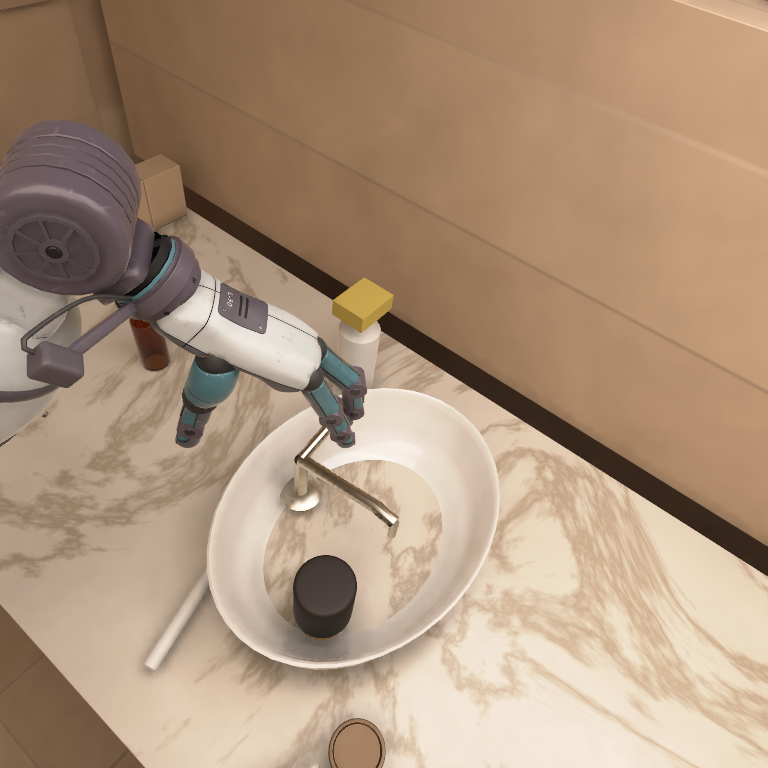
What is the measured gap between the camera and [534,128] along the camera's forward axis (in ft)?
2.985

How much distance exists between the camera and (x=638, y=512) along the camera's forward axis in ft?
3.629

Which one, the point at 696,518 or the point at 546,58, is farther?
the point at 696,518

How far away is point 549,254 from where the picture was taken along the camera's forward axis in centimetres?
102.1

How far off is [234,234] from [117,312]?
1.534 metres

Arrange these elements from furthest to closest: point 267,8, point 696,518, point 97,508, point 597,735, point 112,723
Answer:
point 696,518 > point 267,8 > point 97,508 > point 597,735 > point 112,723

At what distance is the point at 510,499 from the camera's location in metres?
1.092

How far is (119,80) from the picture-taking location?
151.4cm

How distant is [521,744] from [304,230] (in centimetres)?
111.7

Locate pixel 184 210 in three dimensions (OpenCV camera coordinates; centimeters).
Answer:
(-51.7, -44.9, 151.2)

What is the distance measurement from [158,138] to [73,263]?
1.402m

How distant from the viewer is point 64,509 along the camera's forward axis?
0.978m

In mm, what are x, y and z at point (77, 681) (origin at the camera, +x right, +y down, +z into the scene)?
(-431, 418, 820)

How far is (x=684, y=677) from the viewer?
0.921m

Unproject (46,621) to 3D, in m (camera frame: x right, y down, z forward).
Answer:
(-0.500, 0.352, 0.865)

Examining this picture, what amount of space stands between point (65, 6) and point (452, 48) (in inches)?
41.58

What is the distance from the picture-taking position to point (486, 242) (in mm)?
1090

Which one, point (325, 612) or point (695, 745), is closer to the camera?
point (325, 612)

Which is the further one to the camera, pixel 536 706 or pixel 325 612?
pixel 536 706

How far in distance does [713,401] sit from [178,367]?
1.005 m

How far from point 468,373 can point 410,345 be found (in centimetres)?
18.6

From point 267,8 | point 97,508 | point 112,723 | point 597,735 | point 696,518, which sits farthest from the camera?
point 696,518

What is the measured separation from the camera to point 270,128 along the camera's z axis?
1.271 metres
